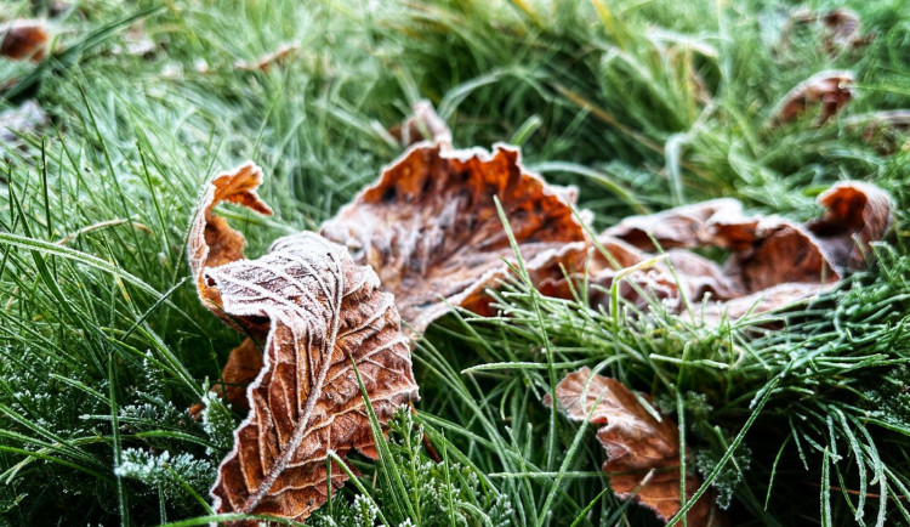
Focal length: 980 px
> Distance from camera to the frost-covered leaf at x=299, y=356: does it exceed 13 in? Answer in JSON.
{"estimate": false}
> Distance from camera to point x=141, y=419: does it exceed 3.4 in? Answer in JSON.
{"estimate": true}
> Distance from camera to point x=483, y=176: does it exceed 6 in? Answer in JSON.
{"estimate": true}
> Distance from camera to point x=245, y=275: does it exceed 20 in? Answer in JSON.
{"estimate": false}
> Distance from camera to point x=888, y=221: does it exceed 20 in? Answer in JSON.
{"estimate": false}
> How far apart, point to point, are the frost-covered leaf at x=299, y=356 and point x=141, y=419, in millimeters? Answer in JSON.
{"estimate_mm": 37}
